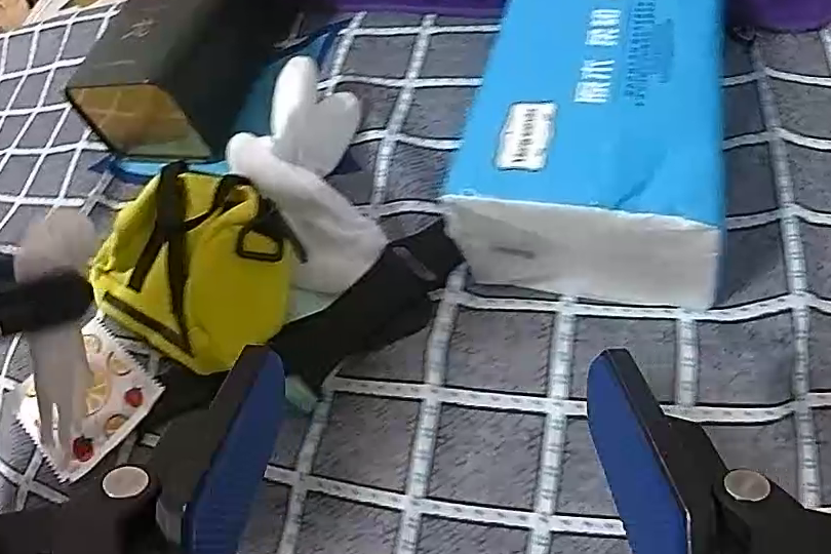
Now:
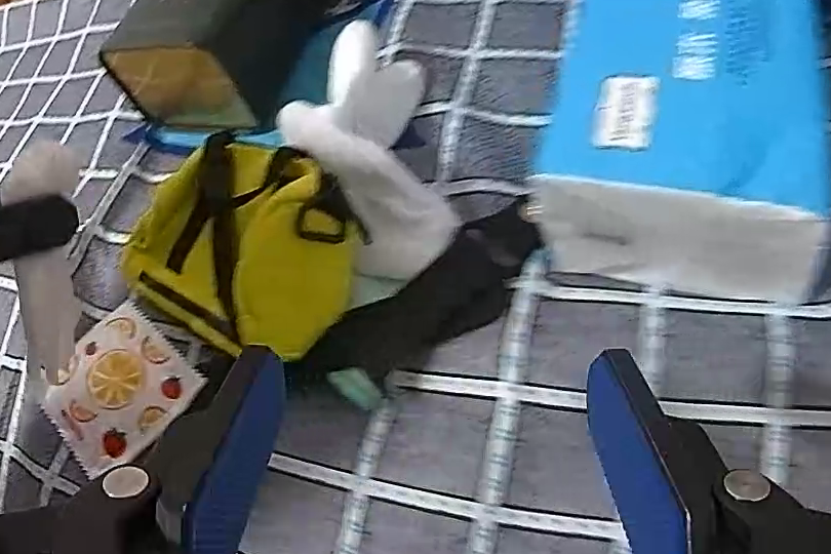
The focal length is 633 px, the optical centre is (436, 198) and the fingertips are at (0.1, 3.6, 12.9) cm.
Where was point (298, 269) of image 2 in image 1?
[241, 285]
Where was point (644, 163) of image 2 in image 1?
[542, 182]
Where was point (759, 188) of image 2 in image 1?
[648, 201]
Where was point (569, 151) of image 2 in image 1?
[476, 173]
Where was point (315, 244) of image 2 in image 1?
[254, 263]
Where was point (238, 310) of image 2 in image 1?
[189, 324]
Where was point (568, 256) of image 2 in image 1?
[484, 269]
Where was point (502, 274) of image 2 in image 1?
[426, 287]
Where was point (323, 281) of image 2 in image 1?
[264, 296]
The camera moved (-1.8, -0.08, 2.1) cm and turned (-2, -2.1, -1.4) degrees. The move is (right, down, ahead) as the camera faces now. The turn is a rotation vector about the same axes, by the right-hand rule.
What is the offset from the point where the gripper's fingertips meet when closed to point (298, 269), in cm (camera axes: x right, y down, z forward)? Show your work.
Same point in image 1: (241, 285)
Lens distortion: too large to triangulate
Depth by eye: about 20.1 cm
Right of the camera = (x - centre x) * depth / focal length = (298 - 436) * 20.1 / 633 = -4.4 cm
Down from the camera = (y - centre y) * depth / focal length = (269 - 198) * 20.1 / 633 = 2.3 cm
From the fingertips = (right, down, depth) - fingertips = (-4.4, 2.3, 20.1) - (0.1, 3.6, 12.9) = (-4.5, -1.3, 7.2) cm
Between the fingers? no
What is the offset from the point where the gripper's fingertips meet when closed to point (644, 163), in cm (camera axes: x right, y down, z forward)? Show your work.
Same point in image 1: (542, 182)
Lens distortion: too large to triangulate
Depth by eye: about 16.7 cm
Right of the camera: about 5.7 cm
Down from the camera: about -1.0 cm
From the fingertips = (right, down, depth) - fingertips = (5.7, -1.0, 16.7) - (0.1, 3.6, 12.9) = (5.6, -4.6, 3.8) cm
Between the fingers? no
